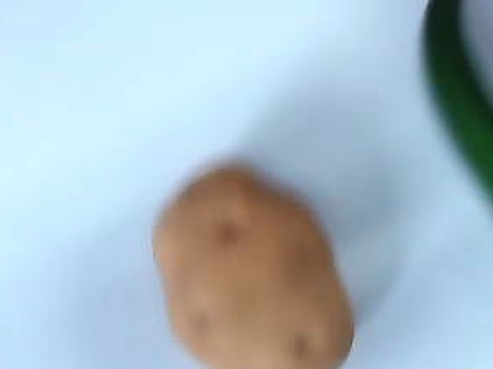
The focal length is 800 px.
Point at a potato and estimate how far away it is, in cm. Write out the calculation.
Location: (257, 304)
Opposite edges: (168, 312), (332, 253)
Apparent size = sqrt((332 - 168)^2 + (312 - 253)^2) = 174 px
Actual size ≈ 6.1 cm
Depth = focal length * actual size / apparent size = 800 * 6.1 / 174 = 28.0 cm
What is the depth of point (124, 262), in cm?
34.2
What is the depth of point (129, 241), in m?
0.343
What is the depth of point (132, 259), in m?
0.342
